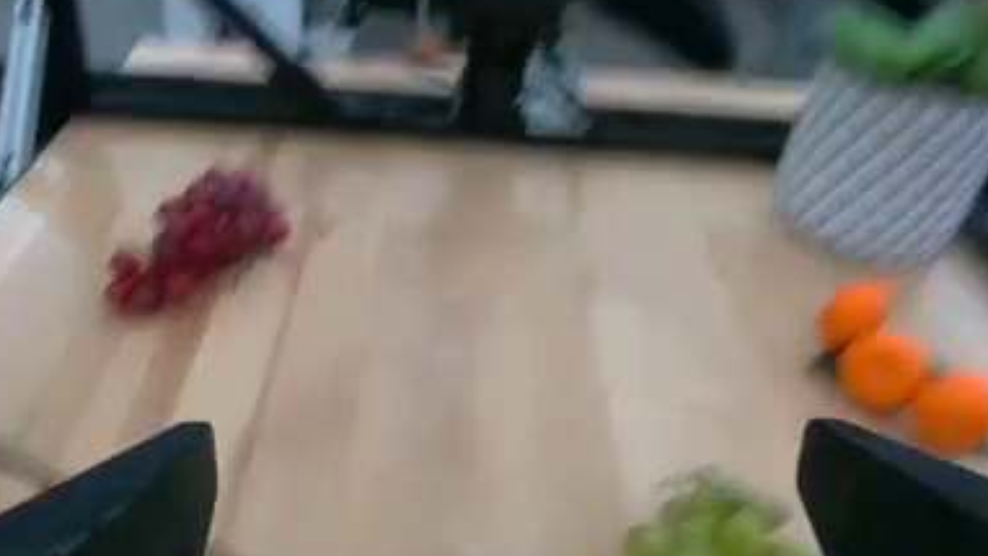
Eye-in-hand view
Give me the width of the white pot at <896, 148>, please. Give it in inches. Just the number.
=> 5.1
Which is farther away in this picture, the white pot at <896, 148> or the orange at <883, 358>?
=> white pot
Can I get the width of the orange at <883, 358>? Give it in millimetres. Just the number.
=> 46
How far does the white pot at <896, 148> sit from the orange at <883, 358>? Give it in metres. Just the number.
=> 0.169
